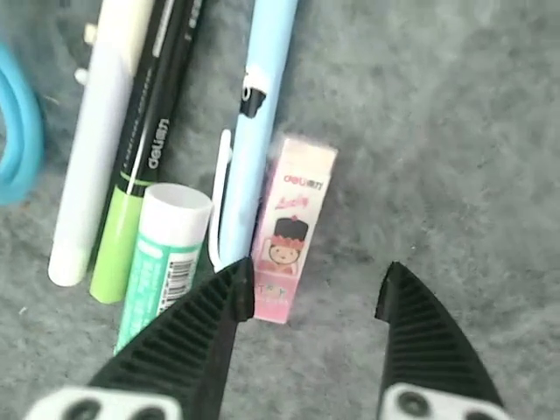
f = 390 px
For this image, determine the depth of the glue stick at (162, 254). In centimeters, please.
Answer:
11.3
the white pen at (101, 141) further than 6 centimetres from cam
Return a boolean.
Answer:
True
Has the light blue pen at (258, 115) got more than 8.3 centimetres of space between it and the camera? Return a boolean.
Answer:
True
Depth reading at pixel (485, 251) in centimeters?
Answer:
13.4
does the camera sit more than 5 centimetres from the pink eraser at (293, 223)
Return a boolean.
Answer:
True
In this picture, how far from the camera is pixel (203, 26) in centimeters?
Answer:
11.4
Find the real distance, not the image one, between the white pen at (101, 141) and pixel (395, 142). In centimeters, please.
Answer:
8.9
